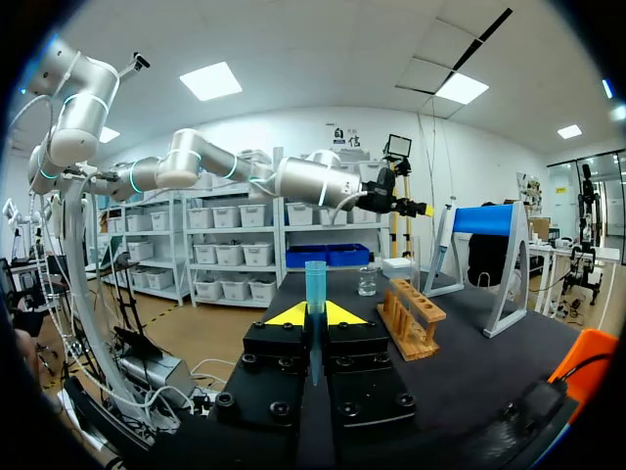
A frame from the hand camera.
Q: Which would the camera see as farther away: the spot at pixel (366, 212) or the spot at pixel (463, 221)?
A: The spot at pixel (366, 212)
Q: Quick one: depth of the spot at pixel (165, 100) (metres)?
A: 1.76 meters
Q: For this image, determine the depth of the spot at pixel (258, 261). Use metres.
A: 2.10 meters
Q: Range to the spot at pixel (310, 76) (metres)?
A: 1.89 meters
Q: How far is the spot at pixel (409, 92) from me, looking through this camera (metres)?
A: 2.06 meters
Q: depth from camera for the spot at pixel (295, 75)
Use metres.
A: 1.86 meters
